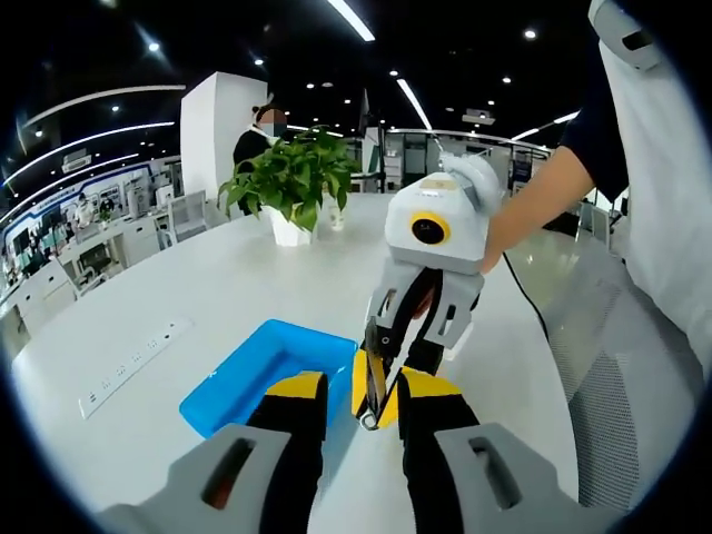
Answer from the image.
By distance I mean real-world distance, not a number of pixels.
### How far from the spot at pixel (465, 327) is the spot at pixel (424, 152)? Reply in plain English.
Roughly 599.8 cm in a straight line.

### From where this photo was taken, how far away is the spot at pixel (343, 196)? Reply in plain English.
64.0 cm or so.

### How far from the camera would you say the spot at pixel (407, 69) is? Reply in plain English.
274.4 cm.

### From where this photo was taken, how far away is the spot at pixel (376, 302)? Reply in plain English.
Somewhere near 18.5 cm.

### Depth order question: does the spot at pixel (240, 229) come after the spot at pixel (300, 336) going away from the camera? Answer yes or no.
yes

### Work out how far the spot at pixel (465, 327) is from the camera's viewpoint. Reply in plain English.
The camera is 14.9 cm from the spot at pixel (465, 327).

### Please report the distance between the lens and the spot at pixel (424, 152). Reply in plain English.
Around 518.6 cm.

